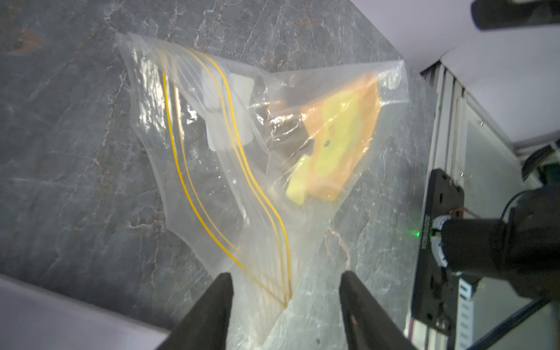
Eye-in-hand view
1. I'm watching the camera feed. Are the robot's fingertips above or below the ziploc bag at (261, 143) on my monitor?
below
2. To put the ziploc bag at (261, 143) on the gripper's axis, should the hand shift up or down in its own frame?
up
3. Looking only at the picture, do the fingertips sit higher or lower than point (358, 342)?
higher
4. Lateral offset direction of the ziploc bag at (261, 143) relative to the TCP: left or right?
left
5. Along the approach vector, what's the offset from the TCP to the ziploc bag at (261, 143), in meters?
0.111
